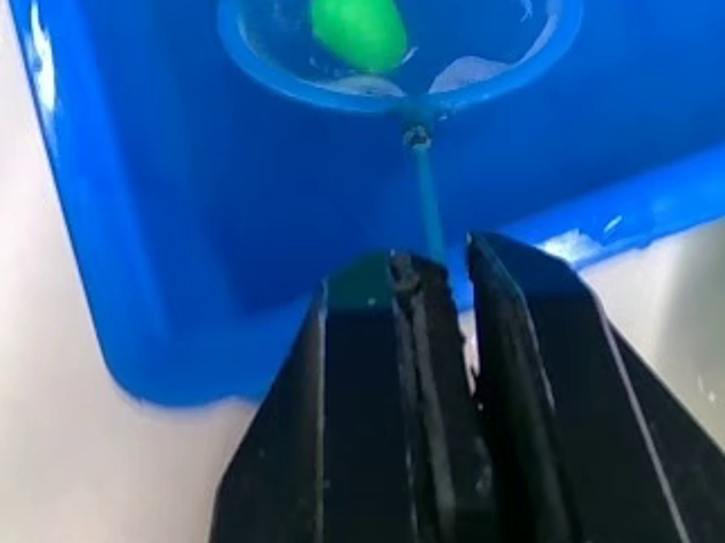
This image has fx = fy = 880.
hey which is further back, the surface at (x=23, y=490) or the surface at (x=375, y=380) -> The surface at (x=23, y=490).
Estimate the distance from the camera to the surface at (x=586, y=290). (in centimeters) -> 7.6 centimeters.
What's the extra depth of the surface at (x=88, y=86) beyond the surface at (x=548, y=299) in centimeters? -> 5.7 centimeters.
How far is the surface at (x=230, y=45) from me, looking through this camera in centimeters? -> 16.8 centimeters.
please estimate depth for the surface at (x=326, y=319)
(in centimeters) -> 7.4 centimeters.
